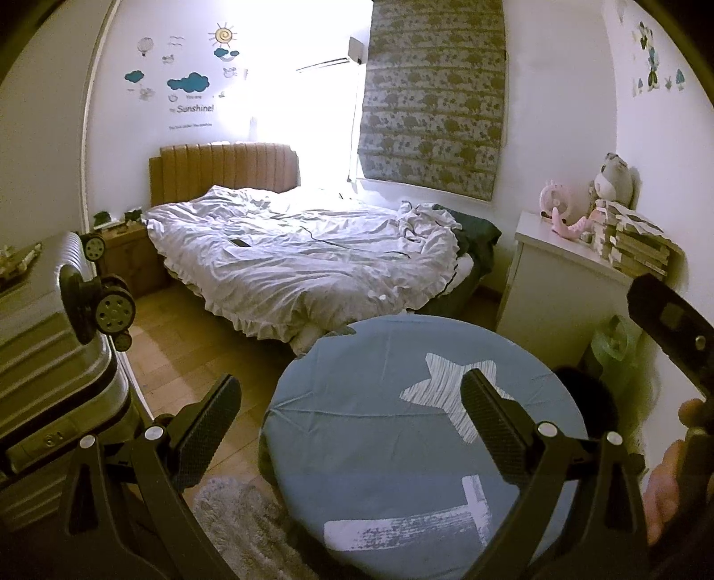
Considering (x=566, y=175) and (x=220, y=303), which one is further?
(x=566, y=175)

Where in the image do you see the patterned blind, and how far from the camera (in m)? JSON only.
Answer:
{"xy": [435, 106], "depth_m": 1.713}

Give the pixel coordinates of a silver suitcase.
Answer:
(40,338)

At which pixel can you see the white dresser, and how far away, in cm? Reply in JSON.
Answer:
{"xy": [557, 285], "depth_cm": 71.5}

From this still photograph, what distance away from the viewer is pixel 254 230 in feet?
5.402

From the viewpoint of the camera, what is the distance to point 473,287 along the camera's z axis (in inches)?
63.25

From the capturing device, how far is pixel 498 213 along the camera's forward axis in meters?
1.755

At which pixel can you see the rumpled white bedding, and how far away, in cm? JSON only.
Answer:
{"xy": [312, 263], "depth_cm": 100.7}

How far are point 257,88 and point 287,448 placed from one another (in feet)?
9.733

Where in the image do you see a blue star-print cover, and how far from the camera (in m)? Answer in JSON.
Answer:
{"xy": [366, 428], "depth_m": 0.363}

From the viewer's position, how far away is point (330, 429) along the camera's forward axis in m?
0.353

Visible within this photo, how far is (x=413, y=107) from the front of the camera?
181.3 cm

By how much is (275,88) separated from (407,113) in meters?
1.440

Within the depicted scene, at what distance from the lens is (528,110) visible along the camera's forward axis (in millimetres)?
1302

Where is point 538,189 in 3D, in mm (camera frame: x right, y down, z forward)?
(1320, -760, 1501)

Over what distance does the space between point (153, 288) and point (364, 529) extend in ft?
6.713

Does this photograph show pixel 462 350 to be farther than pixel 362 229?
No

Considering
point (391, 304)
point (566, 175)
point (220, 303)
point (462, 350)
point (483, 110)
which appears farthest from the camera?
point (483, 110)

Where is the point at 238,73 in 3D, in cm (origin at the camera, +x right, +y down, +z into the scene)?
(-106.8, -212.8, 179.9)

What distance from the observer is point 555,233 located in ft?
3.037

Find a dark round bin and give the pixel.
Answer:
[585, 396]

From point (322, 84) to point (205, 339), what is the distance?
2604 mm

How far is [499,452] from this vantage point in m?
0.075
